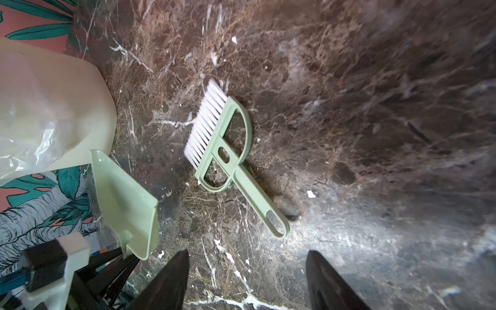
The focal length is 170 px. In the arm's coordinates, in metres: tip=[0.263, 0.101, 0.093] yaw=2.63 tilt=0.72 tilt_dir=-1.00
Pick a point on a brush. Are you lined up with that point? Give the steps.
Brush: pixel (247, 185)
Where the gripper would land if lowered straight down: (299, 208)
Gap right in the picture ≈ -0.053 m
Gap up in the picture ≈ 0.014 m
Picture right, in the arm's axes = (cos(yaw), sin(yaw)) = (cos(2.63), sin(2.63)) = (-0.872, 0.490)
Picture up, in the arm's axes = (-sin(yaw), cos(yaw)) = (-0.490, -0.872)
Move = gap right × picture right + gap up × picture up = -0.053 × (-0.872, 0.490) + 0.014 × (-0.490, -0.872) = (0.039, -0.038) m
New position = tip + move = (0.263, 0.101) + (0.039, -0.038) = (0.302, 0.063) m
Length of the move = √(0.039² + (-0.038)²) = 0.054 m
Lined up (within 0.02 m)? 0.054 ≥ 0.02, so no
